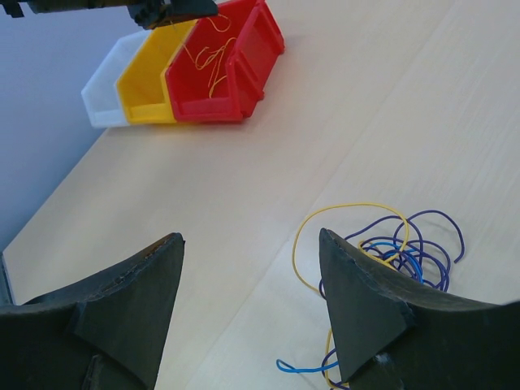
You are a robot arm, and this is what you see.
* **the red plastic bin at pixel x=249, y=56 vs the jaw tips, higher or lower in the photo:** higher
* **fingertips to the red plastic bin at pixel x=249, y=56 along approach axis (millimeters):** 323
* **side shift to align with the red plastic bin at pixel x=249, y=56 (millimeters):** left 8
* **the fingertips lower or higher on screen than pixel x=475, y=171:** lower
